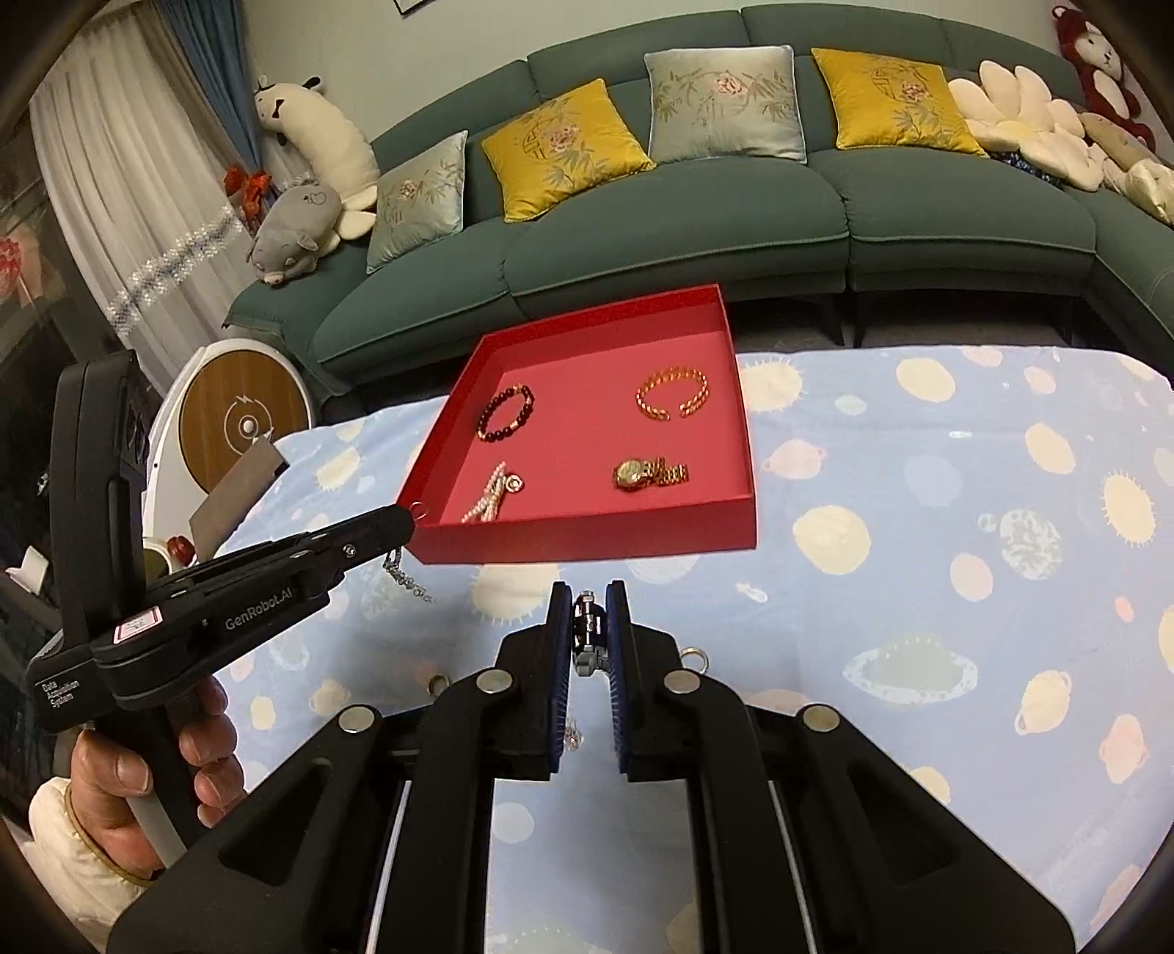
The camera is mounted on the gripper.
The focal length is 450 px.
Q1. Does dragging the wooden disc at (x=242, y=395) leftward take it away from the middle of the image?
A1. yes

Q2. Suppose a sheet of paper hides the photo's right half. Would most of the wooden disc be hidden?
A2. no

